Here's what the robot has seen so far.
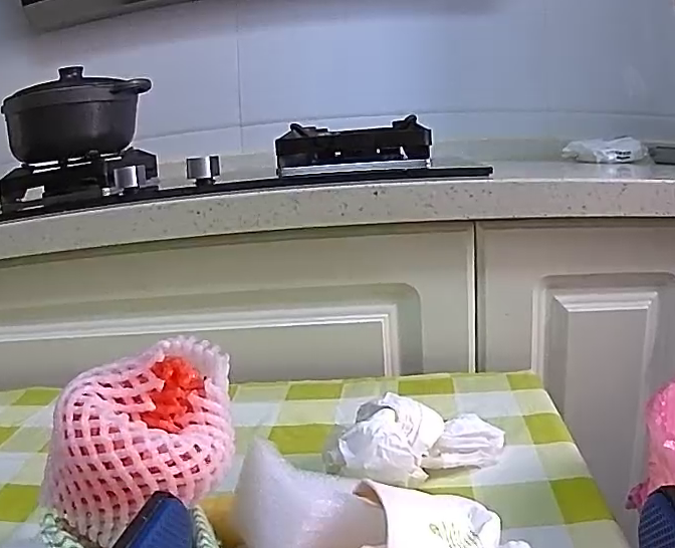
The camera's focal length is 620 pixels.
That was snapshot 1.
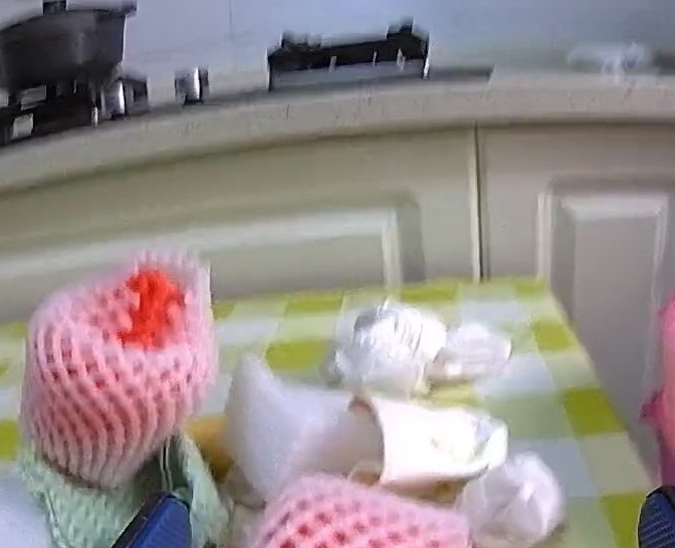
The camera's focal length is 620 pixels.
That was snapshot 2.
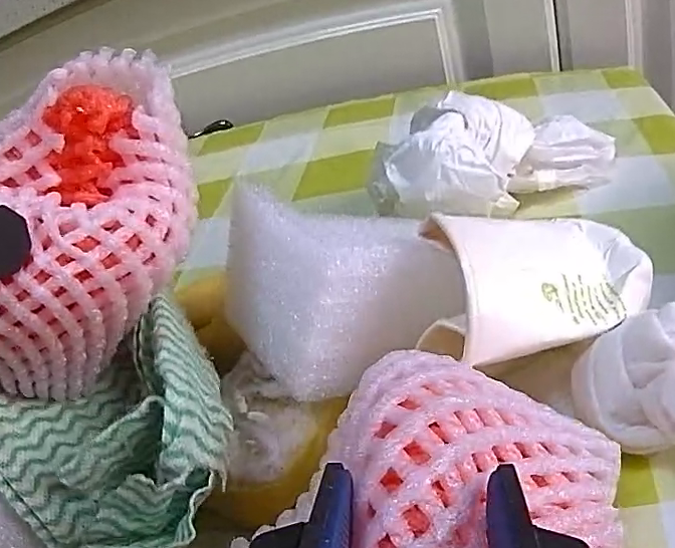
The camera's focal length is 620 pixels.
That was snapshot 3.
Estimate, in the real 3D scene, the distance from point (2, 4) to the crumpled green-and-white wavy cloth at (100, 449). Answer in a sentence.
Going straight from point (2, 4) to the crumpled green-and-white wavy cloth at (100, 449) covers 511 mm.

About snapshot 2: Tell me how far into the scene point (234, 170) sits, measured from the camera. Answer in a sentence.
The distance from the camera to point (234, 170) comes out to 630 mm.

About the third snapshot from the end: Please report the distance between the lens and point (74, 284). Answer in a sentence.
Point (74, 284) appears at a camera distance of 684 mm.

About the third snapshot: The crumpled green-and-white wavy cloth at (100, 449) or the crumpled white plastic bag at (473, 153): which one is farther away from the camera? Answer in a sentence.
Comparing how far the crumpled green-and-white wavy cloth at (100, 449) and the crumpled white plastic bag at (473, 153) are from the camera, the farther is the crumpled white plastic bag.

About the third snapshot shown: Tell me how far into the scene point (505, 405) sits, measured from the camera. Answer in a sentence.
In camera coordinates, point (505, 405) has a depth of 137 mm.

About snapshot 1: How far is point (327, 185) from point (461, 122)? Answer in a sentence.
distance from point (327, 185) to point (461, 122) is roughly 634 mm

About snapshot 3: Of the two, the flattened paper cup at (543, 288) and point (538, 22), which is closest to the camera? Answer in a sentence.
Of the two, the flattened paper cup at (543, 288) and point (538, 22), the one nearest the camera is the flattened paper cup at (543, 288).

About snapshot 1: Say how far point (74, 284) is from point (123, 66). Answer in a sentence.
Measured in 3D, the distance from point (74, 284) to point (123, 66) is 703 mm.

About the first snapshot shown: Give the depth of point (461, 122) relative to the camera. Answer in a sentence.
Point (461, 122) appears at a camera distance of 1166 mm.

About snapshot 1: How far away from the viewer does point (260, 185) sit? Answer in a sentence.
Judging by eye, point (260, 185) is 676 mm from the camera.

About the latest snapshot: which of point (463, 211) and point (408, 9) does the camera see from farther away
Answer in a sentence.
Looking at point (463, 211) and point (408, 9), the one further back is point (408, 9).

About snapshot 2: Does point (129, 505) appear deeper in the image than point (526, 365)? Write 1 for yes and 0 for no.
0

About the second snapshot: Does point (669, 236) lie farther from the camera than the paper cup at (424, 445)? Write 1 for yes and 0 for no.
1

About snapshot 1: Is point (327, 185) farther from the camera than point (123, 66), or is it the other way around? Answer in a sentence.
Between point (327, 185) and point (123, 66), the object deeper in the scene is point (123, 66).

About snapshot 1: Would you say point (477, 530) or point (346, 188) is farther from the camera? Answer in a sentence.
Of the two, point (477, 530) and point (346, 188), the farther is point (346, 188).

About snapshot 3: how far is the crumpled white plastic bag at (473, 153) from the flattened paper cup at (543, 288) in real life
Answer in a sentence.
distance from the flattened paper cup at (543, 288) to the crumpled white plastic bag at (473, 153) is roughly 112 mm

